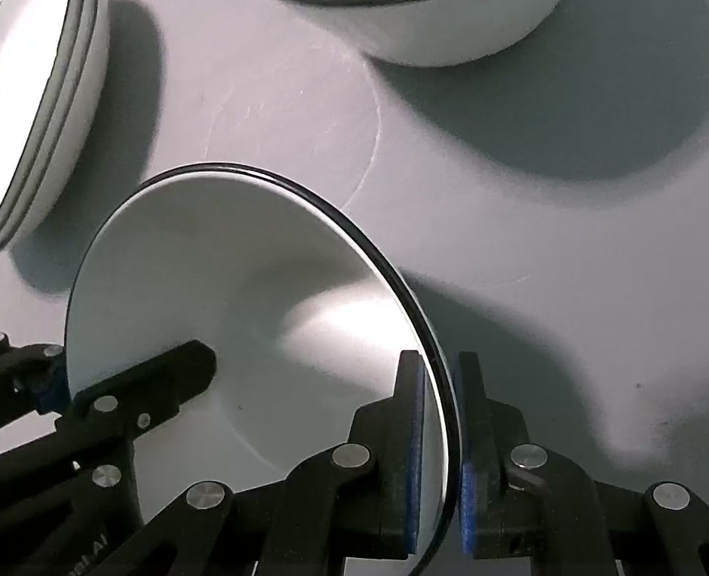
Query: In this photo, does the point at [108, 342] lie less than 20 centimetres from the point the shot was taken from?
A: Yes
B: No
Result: A
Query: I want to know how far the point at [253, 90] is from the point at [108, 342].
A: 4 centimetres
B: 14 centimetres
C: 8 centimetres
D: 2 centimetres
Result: B
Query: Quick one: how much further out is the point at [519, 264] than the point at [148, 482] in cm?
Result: 3 centimetres.
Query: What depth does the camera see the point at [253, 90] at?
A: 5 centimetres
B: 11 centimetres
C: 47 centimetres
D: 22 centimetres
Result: D
